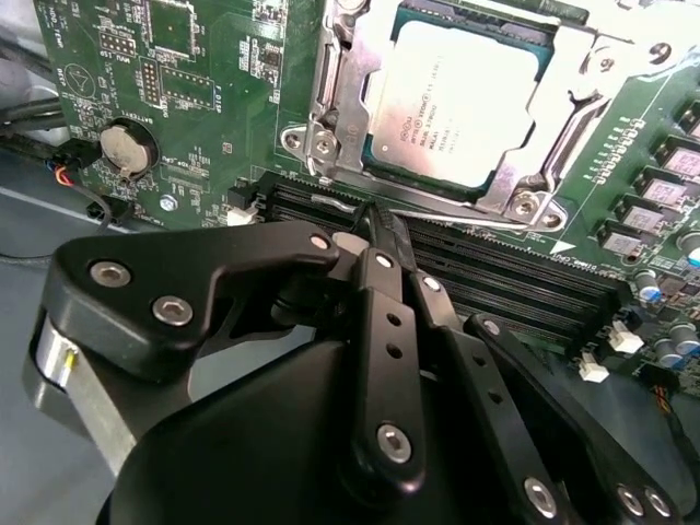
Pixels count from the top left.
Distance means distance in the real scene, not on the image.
I'd like to know the distance between point (56, 264) and point (234, 72). Reply in plain English.

The distance is about 9.8 centimeters.

Please estimate how far point (531, 132) lies from point (436, 240). Reply in plain English.

5.3 centimeters or so.

Now determine: point (436, 240) or point (292, 389), which is farther from the camera? Reply in plain English.

Point (436, 240) is further away.

What's the straight distance from point (111, 442) over to point (292, 389)? Reply in plain English.

About 2.9 centimeters apart.

At what distance from the camera does point (469, 50) appear? Reply in plain English.

That's 11.6 centimeters.

nearer the camera? point (111, 442) or point (531, 132)
Reply in plain English.

I'd say point (111, 442).

depth from camera for point (56, 264)
Reply in plain English.

Close to 7.0 centimeters.

